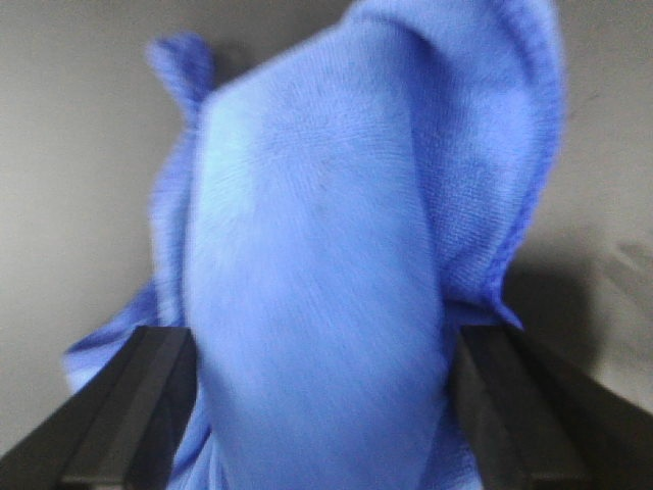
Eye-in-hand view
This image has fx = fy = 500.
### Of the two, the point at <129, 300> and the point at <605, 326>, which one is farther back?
point at <129, 300>

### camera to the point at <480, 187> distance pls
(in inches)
4.5

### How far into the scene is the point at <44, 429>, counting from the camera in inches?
3.1

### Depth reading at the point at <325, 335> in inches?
4.0

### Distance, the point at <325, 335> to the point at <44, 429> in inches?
2.0

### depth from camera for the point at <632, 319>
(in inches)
5.2

